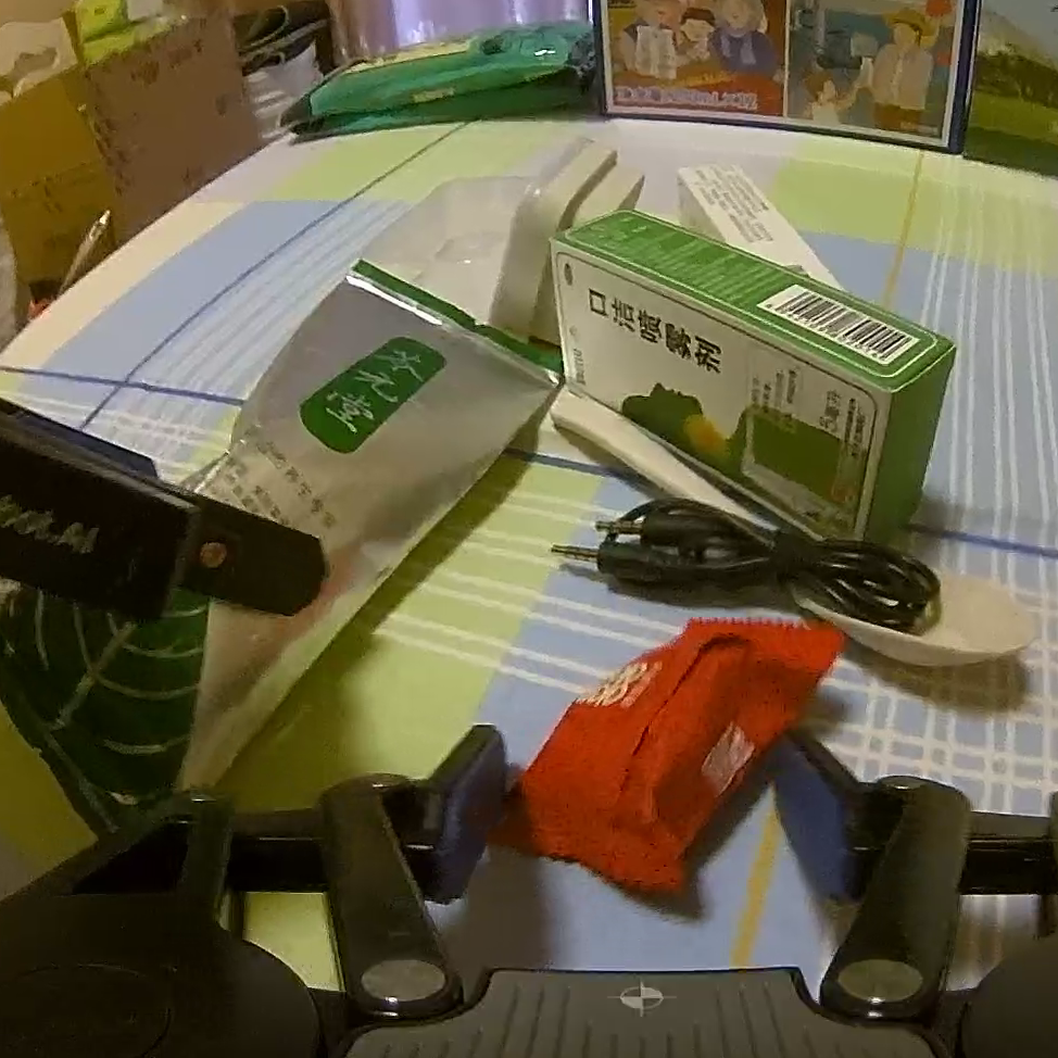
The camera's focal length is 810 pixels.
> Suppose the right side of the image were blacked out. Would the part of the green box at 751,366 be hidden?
yes
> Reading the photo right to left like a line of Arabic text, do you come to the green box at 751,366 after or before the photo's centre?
before
